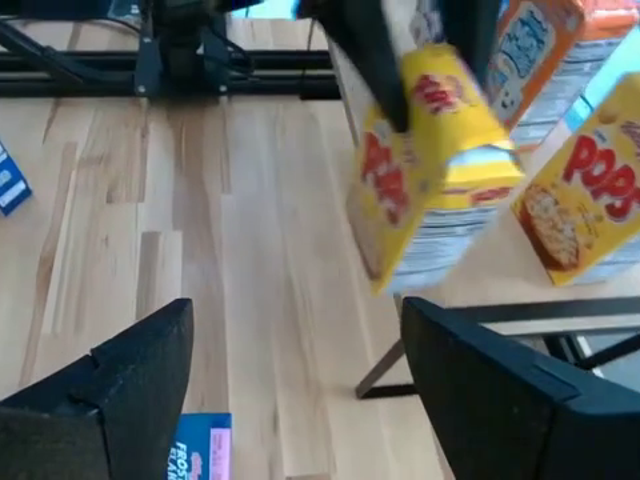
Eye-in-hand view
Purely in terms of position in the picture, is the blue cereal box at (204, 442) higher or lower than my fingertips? lower
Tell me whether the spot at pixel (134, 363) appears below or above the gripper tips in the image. below
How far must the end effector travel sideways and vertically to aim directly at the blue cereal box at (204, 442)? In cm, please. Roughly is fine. left 5 cm, then down 15 cm
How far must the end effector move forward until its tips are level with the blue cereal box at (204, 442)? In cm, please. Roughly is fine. 10 cm
